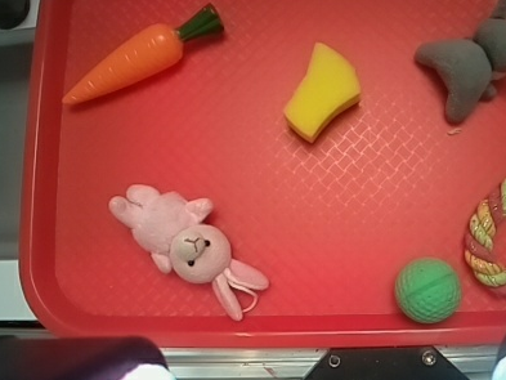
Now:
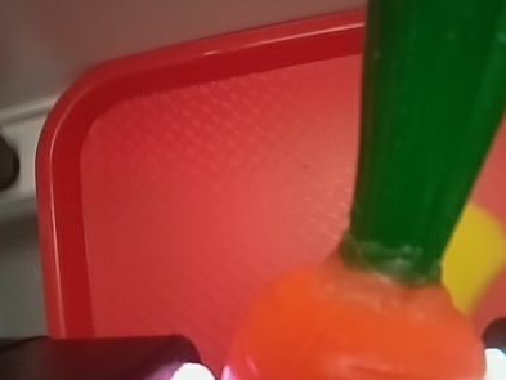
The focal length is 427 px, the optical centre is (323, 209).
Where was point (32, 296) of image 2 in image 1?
[21, 101]
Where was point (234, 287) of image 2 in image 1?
[165, 104]
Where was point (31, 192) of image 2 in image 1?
[35, 27]
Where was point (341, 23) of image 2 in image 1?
out of view
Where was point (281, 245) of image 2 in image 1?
[204, 78]
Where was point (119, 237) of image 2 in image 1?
[90, 61]
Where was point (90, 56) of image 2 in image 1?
out of view
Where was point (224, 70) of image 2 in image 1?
out of view
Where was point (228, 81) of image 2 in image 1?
out of view
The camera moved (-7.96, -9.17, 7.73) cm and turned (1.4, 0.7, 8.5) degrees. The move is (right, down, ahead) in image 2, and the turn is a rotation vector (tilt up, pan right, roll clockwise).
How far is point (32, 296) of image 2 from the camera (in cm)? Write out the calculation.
Same point in image 1: (21, 101)
Lens distortion: too large to triangulate
Estimated depth ~ 24.0 cm
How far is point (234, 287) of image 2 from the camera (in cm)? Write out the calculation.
Same point in image 1: (165, 104)
Lens distortion: small
Without the rotation = (165, 104) rotated by (-1.4, -0.7, -8.5) degrees = (147, 139)
Disparity in y = 139 - 287 = -148 px
Pixels from centre = 139 - 209 = -70 px
Depth = (focal length * move down - pixels from centre * move ahead) / disparity = (427 * (-9.17) - (-70) * 7.73) / (-148) = (-3915.59 - (-541.1)) / (-148) = -3374.49 / (-148) = 22.8 cm
